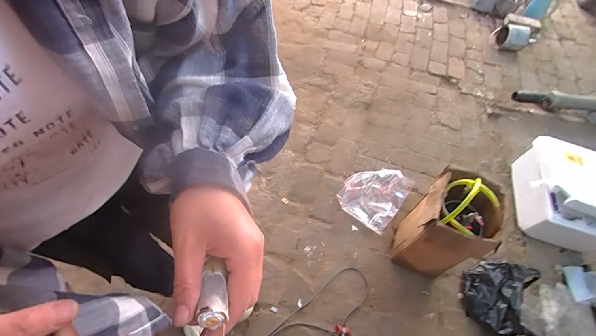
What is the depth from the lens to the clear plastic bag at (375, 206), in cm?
135.8
